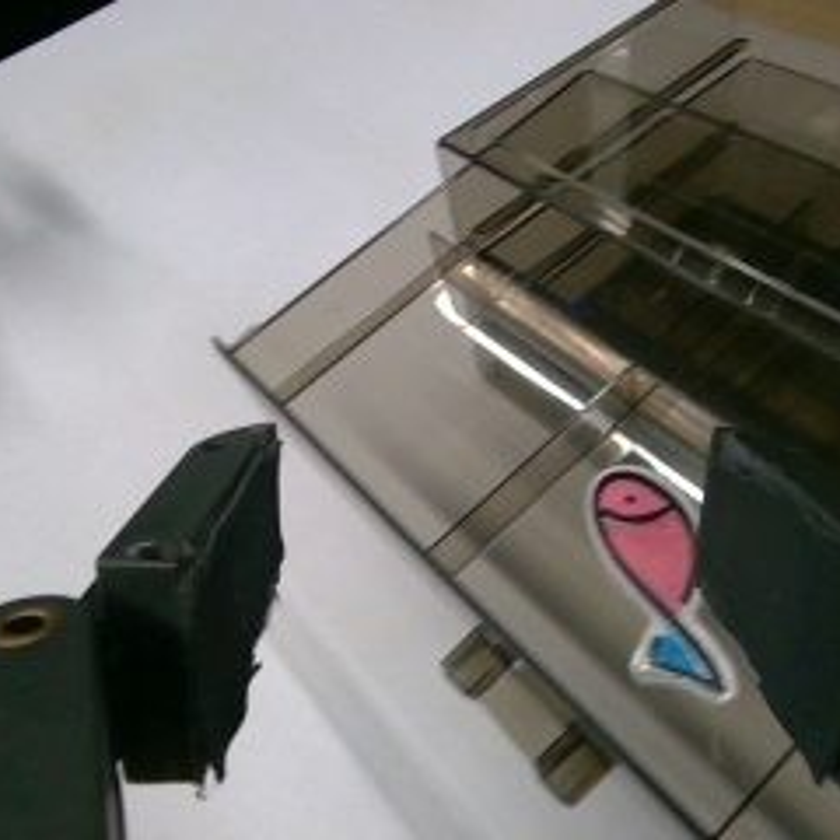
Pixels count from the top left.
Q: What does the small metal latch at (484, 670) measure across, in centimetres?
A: Close to 1.1cm.
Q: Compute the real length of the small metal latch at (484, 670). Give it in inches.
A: close to 1.3in
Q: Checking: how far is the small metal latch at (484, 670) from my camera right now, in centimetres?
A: Looks like 14.2cm.
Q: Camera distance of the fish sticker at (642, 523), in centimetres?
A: About 16.2cm.
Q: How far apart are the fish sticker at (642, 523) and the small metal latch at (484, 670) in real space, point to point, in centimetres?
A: The distance is about 4.8cm.
